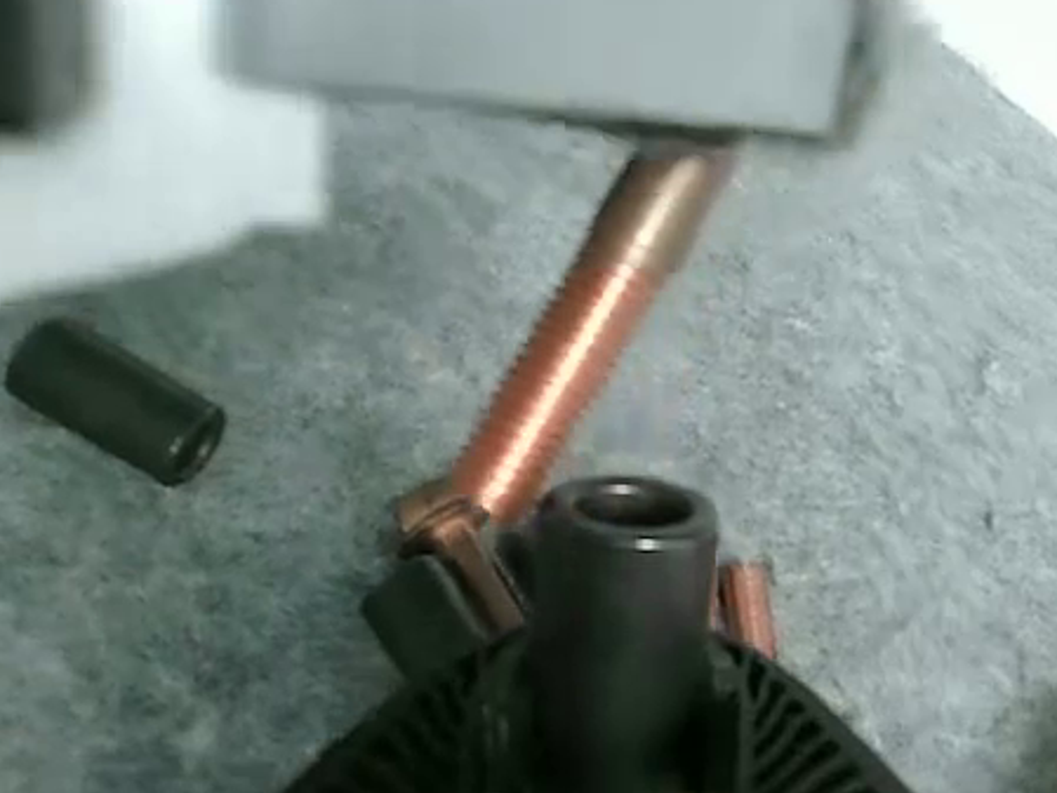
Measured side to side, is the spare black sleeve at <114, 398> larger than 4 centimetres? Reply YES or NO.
NO.
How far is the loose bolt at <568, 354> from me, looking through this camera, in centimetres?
9.8 centimetres.
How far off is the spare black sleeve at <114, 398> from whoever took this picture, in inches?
7.4 inches.
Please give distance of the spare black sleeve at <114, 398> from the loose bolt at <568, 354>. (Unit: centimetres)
12.8 centimetres.
